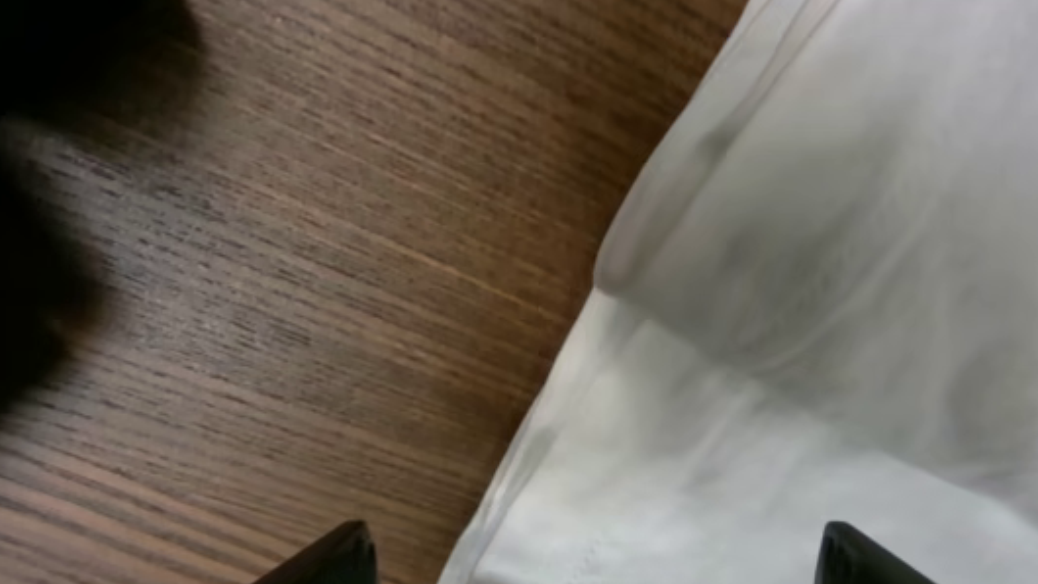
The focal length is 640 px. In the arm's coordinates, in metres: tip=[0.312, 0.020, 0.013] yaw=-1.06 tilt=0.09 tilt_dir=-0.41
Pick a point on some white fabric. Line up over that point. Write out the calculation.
White fabric: at (899, 340)
Spot straight below the gripper: (588, 455)
Gap right in the image ≈ 0.056 m
Gap up in the image ≈ 0.022 m
Image right, in the arm's axes = (cos(yaw), sin(yaw)) = (cos(-1.06), sin(-1.06)) = (0.489, -0.872)
Image up, in the arm's axes = (-sin(yaw), cos(yaw)) = (0.872, 0.489)
Move = gap right · image right + gap up · image up = 0.056 · (0.489, -0.872) + 0.022 · (0.872, 0.489) = (0.047, -0.038) m
Goal = tip + move = (0.312, 0.020) + (0.047, -0.038) = (0.359, -0.018) m
Distance to move = √(0.047² + (-0.038)²) = 0.060 m
Lined up to begin with (within 0.02 m)? 0.060 ≥ 0.02, so no
